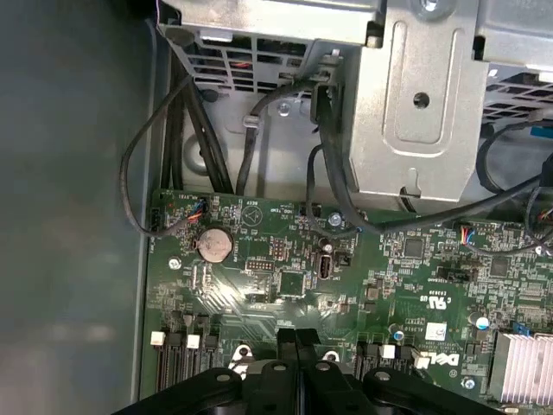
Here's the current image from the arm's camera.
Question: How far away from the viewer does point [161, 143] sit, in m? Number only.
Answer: 0.218

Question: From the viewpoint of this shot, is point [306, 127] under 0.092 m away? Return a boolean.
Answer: false

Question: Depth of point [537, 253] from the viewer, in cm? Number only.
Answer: 22.1

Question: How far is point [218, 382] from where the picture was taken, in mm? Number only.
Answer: 102

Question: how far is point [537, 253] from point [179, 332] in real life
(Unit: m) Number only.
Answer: 0.233

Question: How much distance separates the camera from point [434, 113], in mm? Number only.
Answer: 127

